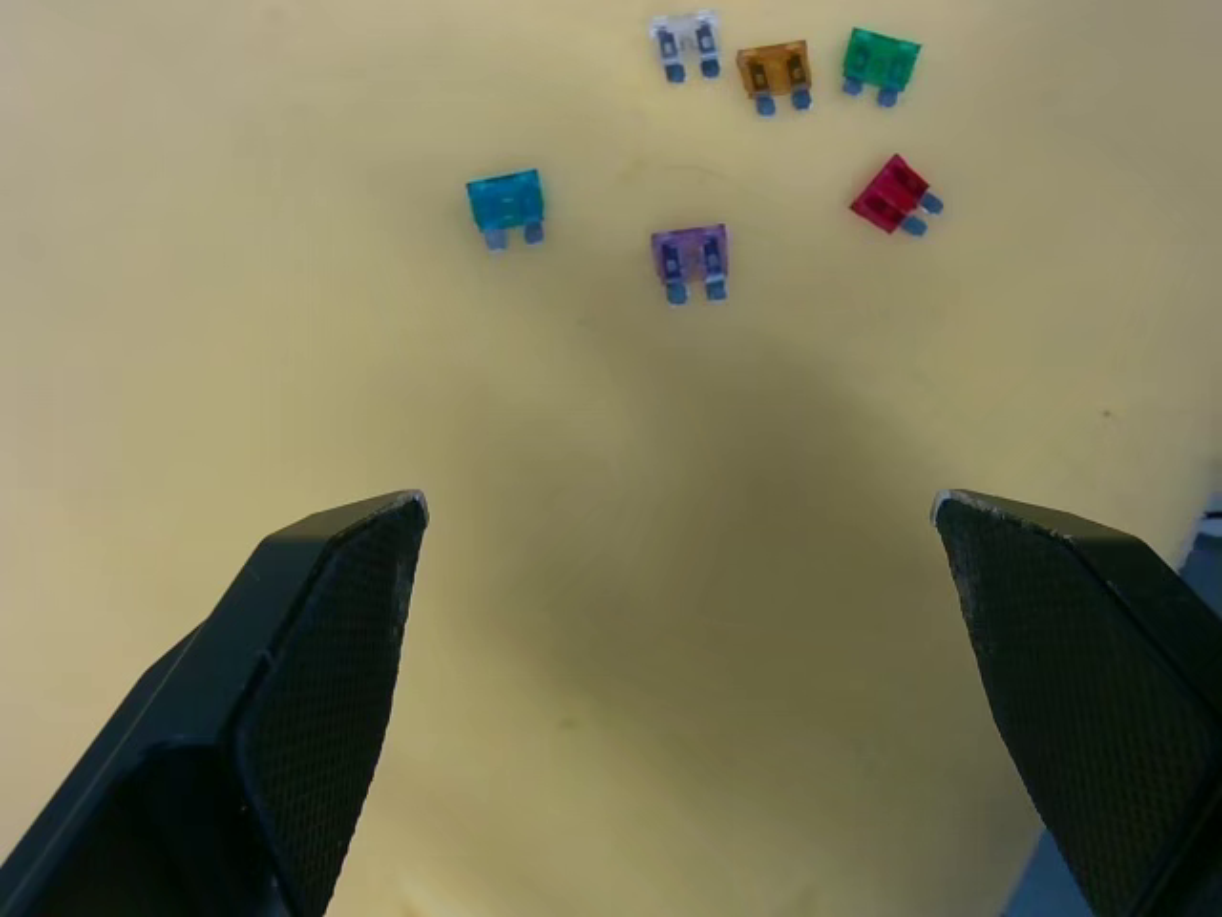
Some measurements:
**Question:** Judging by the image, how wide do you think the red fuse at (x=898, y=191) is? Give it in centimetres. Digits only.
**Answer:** 1.8

